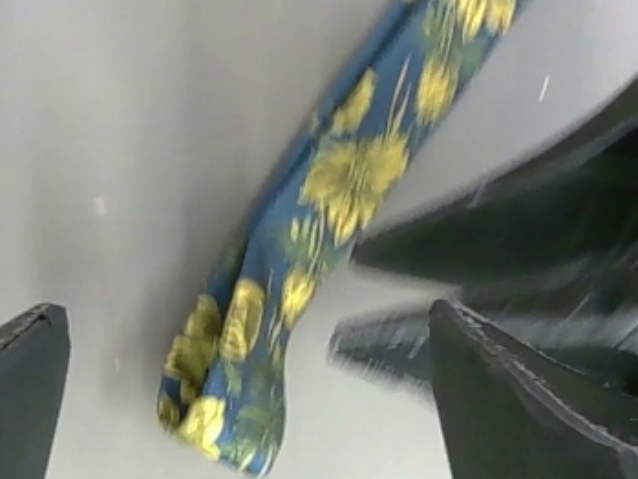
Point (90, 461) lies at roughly nine inches from the camera.
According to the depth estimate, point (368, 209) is ten inches from the camera.
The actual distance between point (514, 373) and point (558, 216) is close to four inches.
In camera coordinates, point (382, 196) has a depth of ten inches.
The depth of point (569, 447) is three inches.
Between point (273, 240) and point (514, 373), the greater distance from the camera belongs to point (273, 240).
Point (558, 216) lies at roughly eight inches from the camera.
